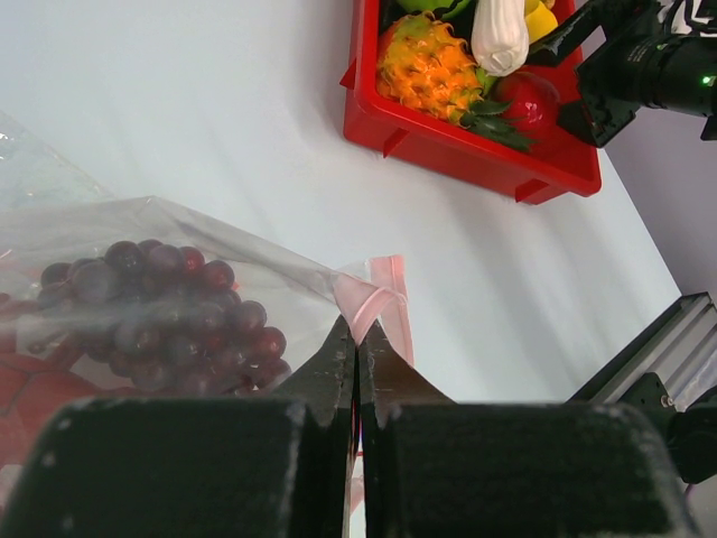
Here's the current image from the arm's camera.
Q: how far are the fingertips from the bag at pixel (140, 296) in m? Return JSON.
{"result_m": 0.200}

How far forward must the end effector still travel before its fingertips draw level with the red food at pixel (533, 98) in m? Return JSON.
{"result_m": 0.353}

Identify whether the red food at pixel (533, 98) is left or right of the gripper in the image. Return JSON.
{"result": "right"}

